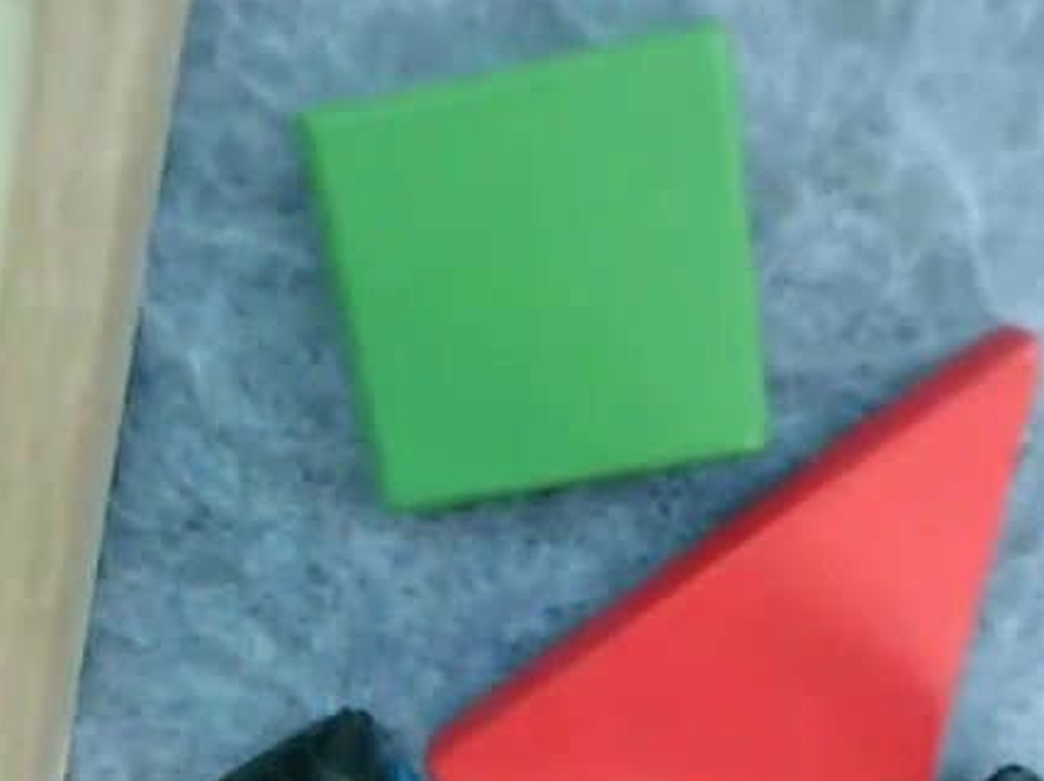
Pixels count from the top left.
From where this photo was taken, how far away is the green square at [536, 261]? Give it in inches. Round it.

~4 in

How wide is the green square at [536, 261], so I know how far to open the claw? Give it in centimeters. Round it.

~3 cm

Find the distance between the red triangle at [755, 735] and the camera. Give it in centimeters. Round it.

~10 cm

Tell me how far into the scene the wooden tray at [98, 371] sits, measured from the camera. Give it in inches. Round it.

~4 in

